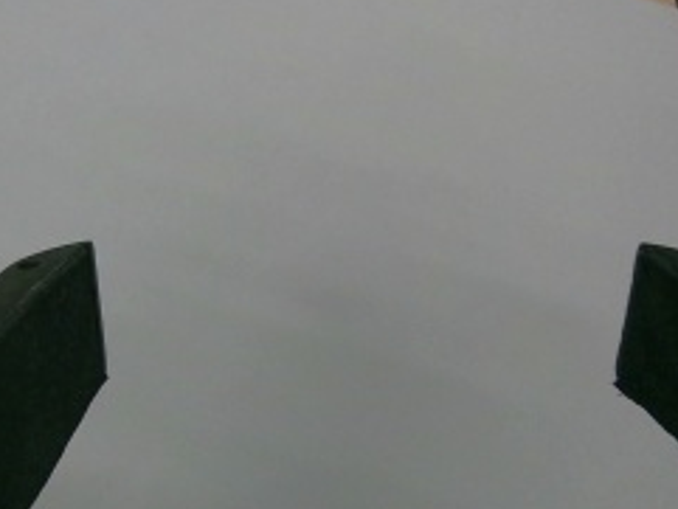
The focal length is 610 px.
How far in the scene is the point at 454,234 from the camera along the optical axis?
0.21 metres

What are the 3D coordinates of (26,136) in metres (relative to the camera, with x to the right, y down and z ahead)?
(-0.099, -0.038, 0.187)

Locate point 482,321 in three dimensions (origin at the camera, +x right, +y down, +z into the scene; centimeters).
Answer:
(4.4, 2.0, 19.0)

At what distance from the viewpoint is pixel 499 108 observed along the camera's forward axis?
9.68 inches

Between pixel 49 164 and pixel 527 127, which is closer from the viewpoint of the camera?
pixel 49 164

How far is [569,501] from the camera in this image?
0.545ft

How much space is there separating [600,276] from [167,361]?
0.474ft

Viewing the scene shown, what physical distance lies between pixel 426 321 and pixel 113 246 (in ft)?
0.31

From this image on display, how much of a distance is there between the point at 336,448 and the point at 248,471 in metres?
0.02

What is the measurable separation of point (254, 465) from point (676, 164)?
20.7cm

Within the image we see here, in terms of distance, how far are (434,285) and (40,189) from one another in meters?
0.12

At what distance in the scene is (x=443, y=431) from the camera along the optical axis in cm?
16.8

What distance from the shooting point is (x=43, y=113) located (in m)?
0.19

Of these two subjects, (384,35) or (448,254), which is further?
(384,35)

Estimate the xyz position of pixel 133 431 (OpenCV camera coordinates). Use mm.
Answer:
(-50, 43, 149)

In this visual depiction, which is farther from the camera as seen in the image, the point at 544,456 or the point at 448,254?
the point at 448,254

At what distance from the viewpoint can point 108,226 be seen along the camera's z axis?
17.7 cm

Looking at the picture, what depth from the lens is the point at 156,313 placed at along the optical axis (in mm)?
166

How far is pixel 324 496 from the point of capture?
152mm

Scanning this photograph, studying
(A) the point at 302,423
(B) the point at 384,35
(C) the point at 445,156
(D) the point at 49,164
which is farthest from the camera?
(B) the point at 384,35

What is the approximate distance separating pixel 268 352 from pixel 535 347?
0.269 feet

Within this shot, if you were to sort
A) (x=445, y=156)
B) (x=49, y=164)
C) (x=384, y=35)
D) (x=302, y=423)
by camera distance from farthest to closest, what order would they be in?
1. (x=384, y=35)
2. (x=445, y=156)
3. (x=49, y=164)
4. (x=302, y=423)

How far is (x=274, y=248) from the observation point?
18.6cm
